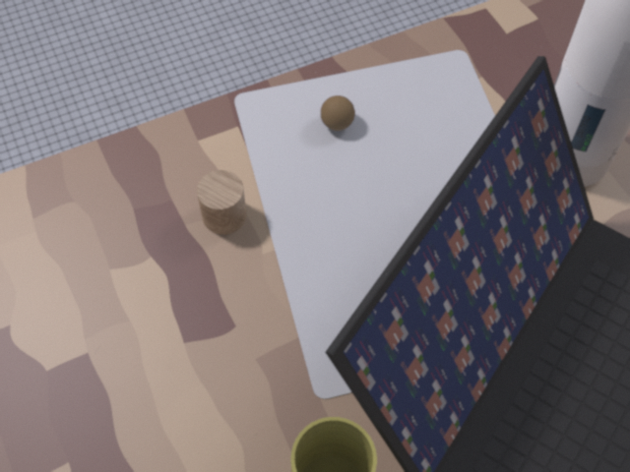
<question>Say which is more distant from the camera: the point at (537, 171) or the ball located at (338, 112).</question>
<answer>the ball located at (338, 112)</answer>
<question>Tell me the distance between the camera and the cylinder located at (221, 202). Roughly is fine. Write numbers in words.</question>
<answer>ninety-two centimetres</answer>
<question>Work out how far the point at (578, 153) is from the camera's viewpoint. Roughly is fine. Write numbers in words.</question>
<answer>ninety-four centimetres</answer>
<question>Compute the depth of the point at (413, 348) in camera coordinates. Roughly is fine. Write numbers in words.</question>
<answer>seventy-five centimetres</answer>
